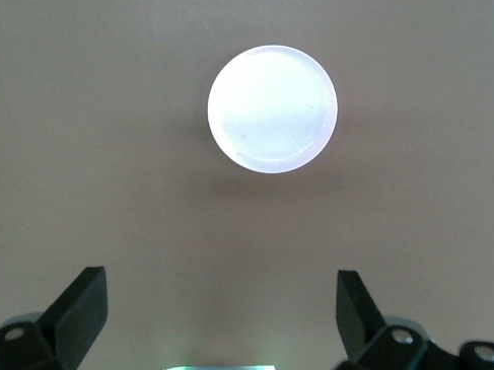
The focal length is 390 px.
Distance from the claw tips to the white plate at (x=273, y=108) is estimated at 42.2 centimetres.
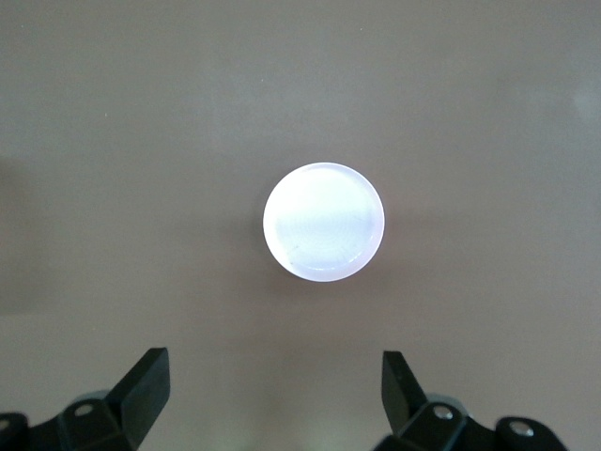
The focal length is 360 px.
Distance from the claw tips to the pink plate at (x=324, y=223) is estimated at 41.1 centimetres.
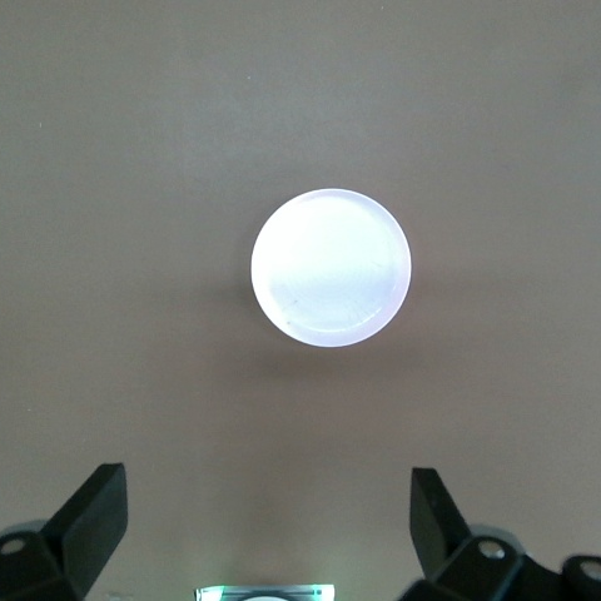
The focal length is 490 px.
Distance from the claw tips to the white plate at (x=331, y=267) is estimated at 42.2 centimetres.
